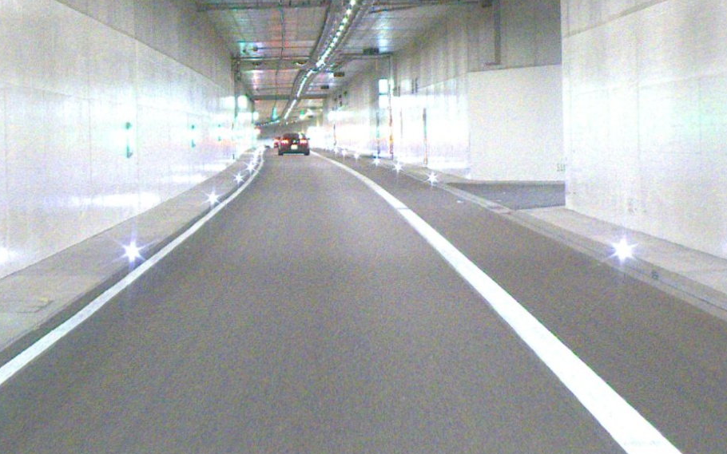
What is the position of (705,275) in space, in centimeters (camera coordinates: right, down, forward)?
(325, 46, 2601)

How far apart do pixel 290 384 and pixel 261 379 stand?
404mm

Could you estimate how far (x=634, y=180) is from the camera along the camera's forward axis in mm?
41384

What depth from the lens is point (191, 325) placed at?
20.3 m

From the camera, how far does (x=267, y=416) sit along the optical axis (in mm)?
14233

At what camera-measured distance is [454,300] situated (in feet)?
75.8

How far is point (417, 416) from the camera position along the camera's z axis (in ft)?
46.1

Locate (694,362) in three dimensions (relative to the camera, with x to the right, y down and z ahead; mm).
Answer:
(2047, 835, 16928)

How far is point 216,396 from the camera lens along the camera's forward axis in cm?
1529

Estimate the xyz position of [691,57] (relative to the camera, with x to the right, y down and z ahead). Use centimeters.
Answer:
(413, -211, 3440)

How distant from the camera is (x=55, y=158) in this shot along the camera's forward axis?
29.6 metres

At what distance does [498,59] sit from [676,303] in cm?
5427

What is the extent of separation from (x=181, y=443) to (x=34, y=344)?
5949 millimetres

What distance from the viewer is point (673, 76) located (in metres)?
36.3

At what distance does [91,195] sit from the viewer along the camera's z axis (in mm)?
33423
